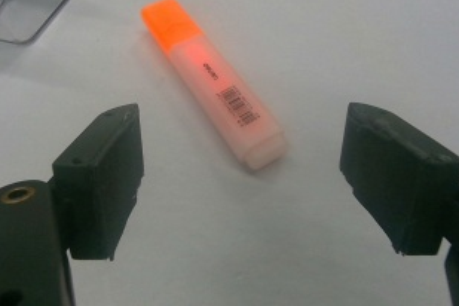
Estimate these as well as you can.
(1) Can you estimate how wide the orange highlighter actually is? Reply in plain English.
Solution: About 2.4 centimeters, judging by the image.
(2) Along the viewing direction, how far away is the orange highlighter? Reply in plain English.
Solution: I'd say 16.0 centimeters.
